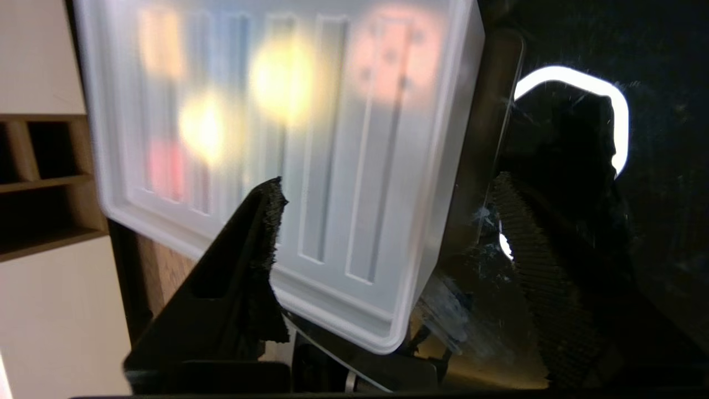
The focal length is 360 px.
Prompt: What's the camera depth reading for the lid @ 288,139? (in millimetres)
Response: ~207 mm.

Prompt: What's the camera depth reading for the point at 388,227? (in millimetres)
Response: ~197 mm.

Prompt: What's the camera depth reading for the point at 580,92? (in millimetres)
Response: ~181 mm.

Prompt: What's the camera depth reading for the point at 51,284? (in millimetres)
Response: ~966 mm.

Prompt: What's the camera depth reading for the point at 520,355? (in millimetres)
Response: ~225 mm.

